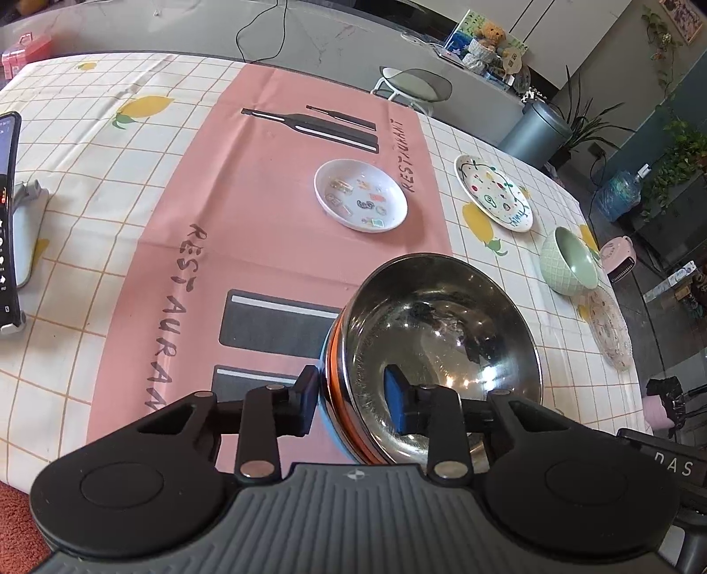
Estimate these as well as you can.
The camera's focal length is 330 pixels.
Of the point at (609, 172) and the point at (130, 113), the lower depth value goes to the point at (130, 113).
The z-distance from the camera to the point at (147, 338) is 7.3 in.
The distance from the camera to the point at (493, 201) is 16.0 in.
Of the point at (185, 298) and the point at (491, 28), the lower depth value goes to the point at (185, 298).
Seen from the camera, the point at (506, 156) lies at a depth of 21.2 in.
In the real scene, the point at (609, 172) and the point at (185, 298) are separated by 104.6 in, point to point.
